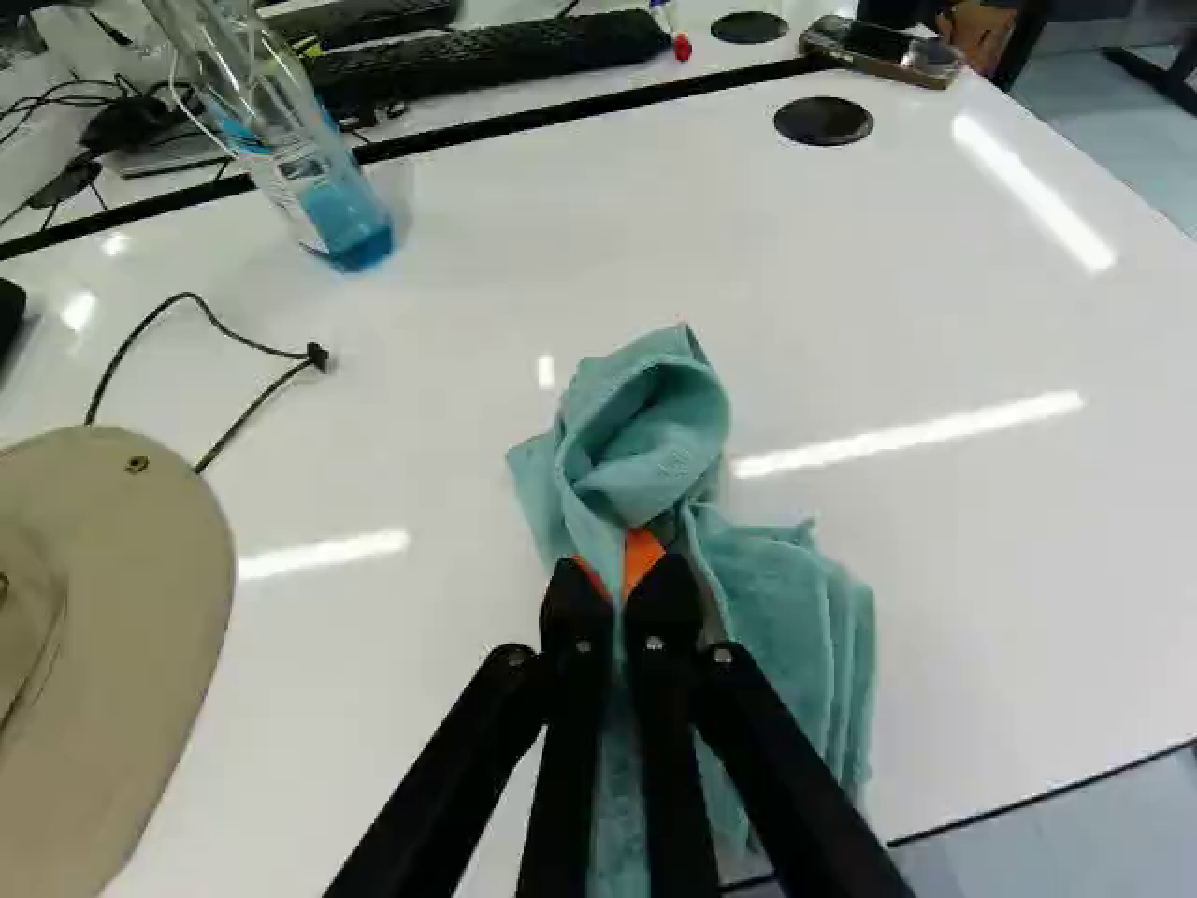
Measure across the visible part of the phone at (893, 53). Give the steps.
Physical span ≈ 16.2 cm
Opposite edges: (805, 32), (959, 69)
Span in the image = √((959 - 805)² + (69 - 32)²) = 158 px
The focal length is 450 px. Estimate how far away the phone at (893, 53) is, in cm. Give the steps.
Depth = focal length · physical span / span in the image = 450 · 16.2 / 158 = 46.1 cm
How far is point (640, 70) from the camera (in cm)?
49.0
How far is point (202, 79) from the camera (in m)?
0.260
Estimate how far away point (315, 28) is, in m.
0.602
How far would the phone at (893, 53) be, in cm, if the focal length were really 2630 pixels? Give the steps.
Depth = focal length · physical span / span in the image = 2630 · 16.2 / 158 = 269.7 cm
